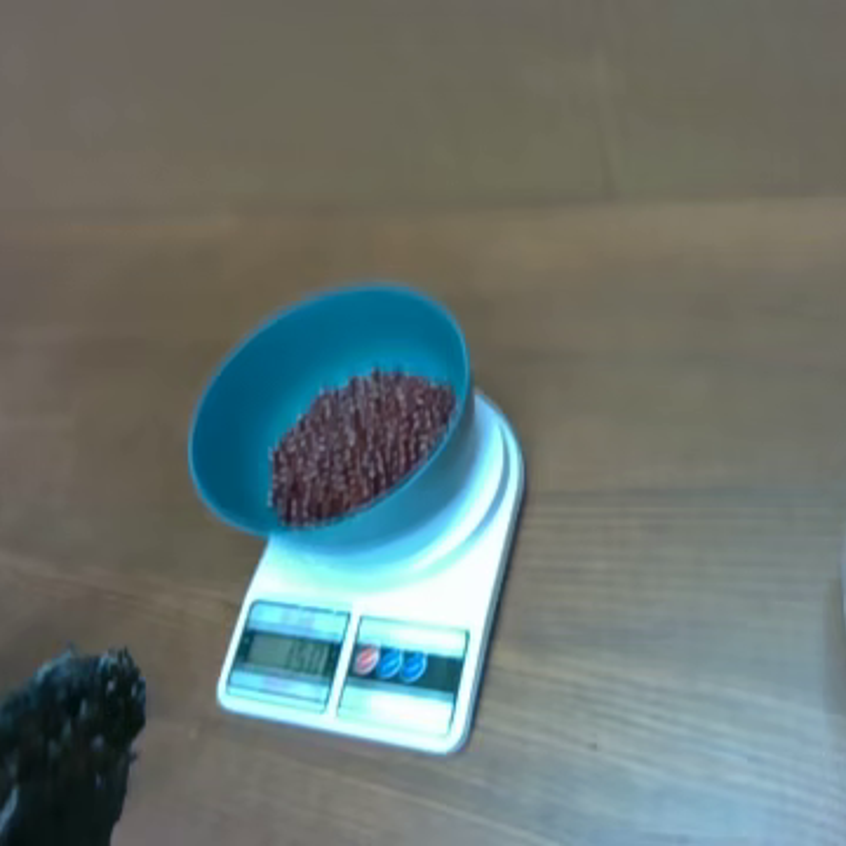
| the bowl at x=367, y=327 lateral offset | 9.6 cm left |
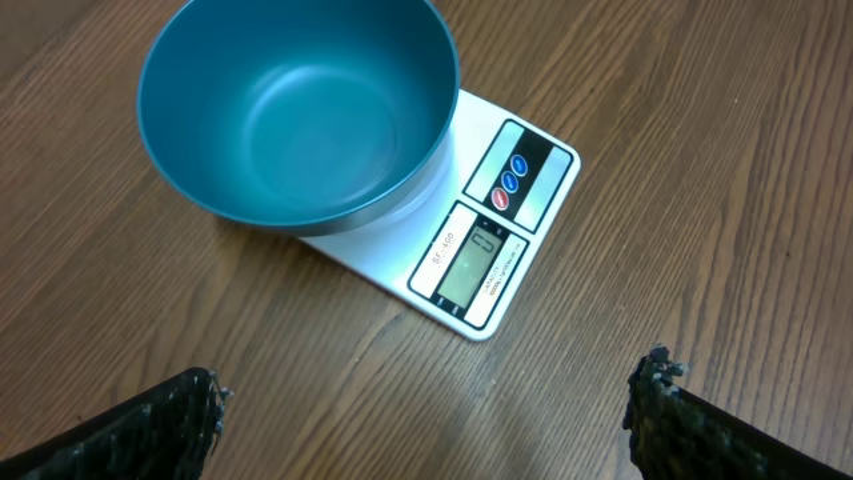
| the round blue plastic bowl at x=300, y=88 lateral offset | 8.6 cm left |
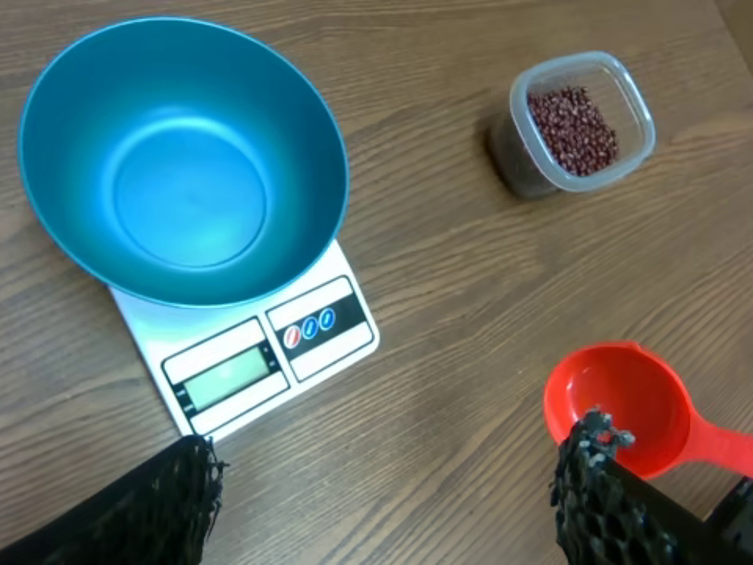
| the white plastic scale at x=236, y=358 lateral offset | 10.3 cm left |
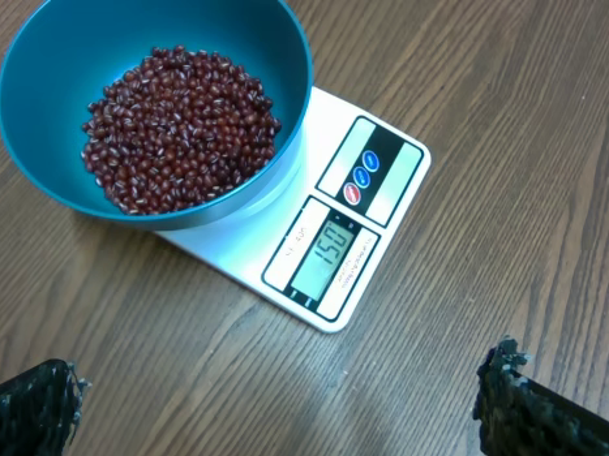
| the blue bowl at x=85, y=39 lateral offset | 12.3 cm left |
